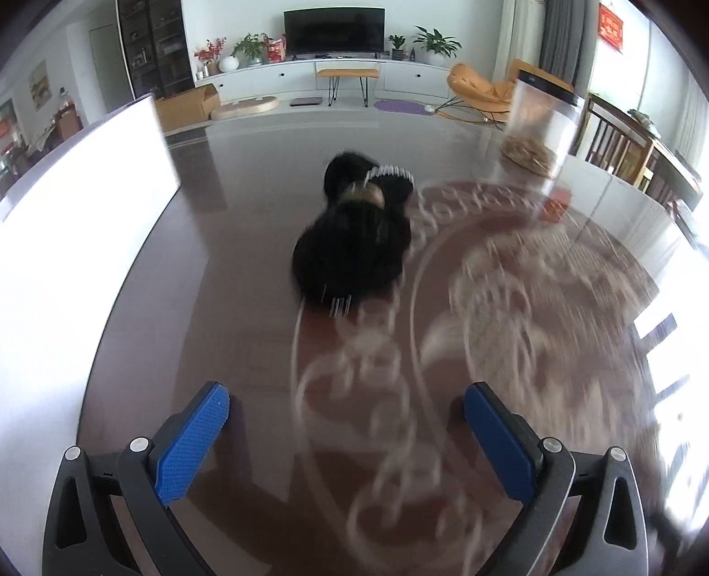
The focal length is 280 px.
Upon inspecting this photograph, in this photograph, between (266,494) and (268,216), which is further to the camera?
(268,216)

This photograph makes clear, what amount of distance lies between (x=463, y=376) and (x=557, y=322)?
0.08 m

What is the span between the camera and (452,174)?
0.23 m

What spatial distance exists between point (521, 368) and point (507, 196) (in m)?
0.16

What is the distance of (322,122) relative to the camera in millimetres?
305

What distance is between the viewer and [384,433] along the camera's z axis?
10.0cm

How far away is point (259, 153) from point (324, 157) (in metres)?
0.07

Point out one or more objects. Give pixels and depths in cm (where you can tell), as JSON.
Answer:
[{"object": "black hair accessory", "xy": [351, 235], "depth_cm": 12.0}, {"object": "white board", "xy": [79, 194]}]

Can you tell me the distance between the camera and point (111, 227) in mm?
126

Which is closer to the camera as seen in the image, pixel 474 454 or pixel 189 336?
pixel 474 454

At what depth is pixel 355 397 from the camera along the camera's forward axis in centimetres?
10.9

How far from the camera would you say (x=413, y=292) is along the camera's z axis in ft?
0.47

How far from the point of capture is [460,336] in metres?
0.13

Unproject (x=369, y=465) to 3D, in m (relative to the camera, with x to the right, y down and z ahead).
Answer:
(0.006, 0.068, 0.092)

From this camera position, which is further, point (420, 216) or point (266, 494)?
point (420, 216)

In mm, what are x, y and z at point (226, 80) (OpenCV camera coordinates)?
(-1145, -1946, 1850)

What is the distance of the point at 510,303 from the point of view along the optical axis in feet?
0.46

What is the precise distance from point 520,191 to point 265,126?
1.006ft
